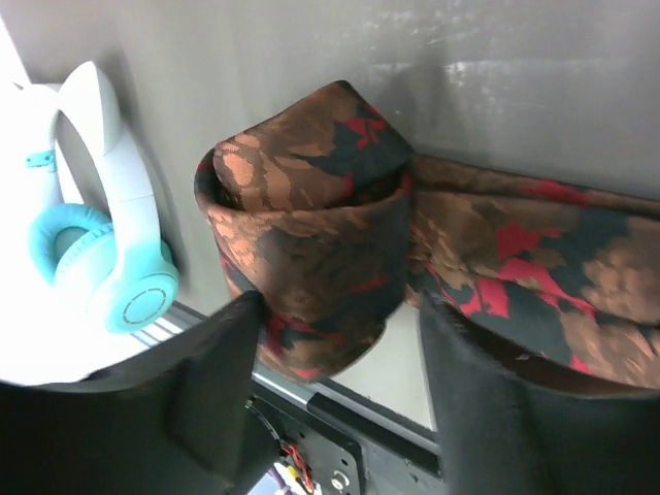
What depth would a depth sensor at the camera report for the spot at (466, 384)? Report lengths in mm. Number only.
89
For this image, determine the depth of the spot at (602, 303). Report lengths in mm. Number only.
123
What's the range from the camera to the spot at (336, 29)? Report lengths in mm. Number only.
148
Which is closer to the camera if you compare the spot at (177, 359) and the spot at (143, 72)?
spot at (177, 359)
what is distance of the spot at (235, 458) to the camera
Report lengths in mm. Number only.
114
